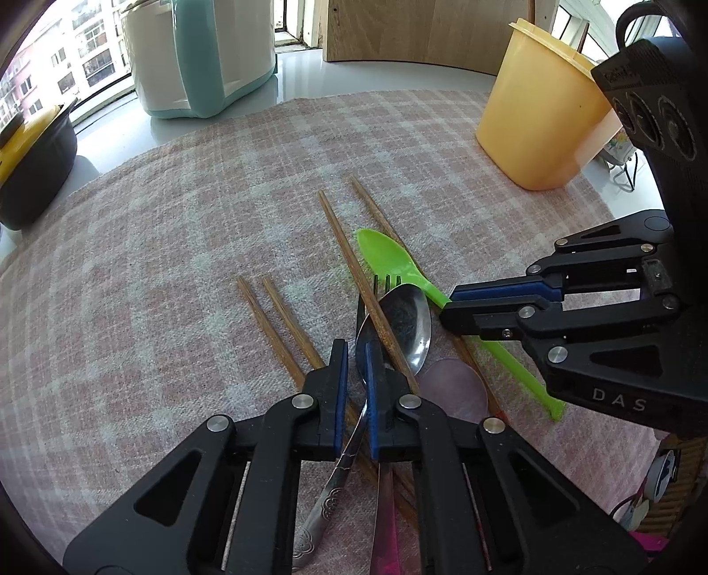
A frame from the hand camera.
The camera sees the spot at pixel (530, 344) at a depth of 82 millimeters.
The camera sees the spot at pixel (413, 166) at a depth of 197 millimeters.
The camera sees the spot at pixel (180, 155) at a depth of 176 millimeters.
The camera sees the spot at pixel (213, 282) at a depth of 137 millimeters.
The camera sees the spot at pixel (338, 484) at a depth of 100 millimeters.
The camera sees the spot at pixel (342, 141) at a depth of 200 millimeters.
